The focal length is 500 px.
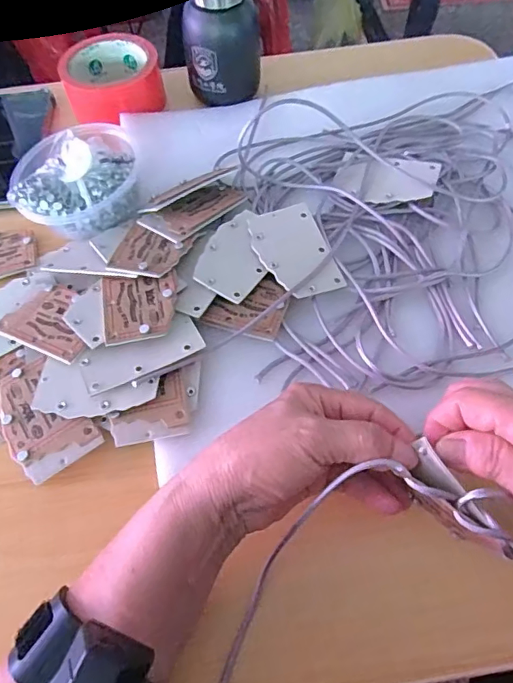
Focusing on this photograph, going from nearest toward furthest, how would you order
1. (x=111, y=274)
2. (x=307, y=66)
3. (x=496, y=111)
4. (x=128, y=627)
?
(x=128, y=627) < (x=111, y=274) < (x=496, y=111) < (x=307, y=66)

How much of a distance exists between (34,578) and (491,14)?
7.212ft

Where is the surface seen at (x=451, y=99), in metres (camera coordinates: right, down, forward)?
(0.193, -0.240, 0.496)

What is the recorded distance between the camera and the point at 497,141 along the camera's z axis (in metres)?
0.46

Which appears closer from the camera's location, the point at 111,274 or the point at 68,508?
the point at 68,508

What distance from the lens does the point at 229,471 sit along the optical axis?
0.25 m

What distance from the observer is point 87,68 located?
53.2 cm

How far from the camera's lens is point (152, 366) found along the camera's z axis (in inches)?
13.57

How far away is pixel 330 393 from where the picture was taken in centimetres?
28.7

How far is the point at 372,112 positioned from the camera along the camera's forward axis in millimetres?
507

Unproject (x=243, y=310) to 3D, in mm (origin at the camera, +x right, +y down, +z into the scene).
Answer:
(-10, -23, 375)

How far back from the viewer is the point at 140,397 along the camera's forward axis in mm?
338

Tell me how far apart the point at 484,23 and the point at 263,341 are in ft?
6.49

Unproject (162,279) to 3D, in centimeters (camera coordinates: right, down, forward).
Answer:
(-7.0, -4.7, 37.5)

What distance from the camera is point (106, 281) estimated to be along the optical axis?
1.250 ft

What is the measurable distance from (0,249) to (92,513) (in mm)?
247

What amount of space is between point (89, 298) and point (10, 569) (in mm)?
189

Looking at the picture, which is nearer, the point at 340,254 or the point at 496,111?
the point at 340,254

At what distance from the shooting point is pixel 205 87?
50.1 cm

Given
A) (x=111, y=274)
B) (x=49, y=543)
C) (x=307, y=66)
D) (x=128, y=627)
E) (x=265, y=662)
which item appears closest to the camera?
(x=128, y=627)

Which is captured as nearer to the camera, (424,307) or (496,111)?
(424,307)

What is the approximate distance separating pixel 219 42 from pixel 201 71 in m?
0.03

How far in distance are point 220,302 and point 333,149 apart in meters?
0.19
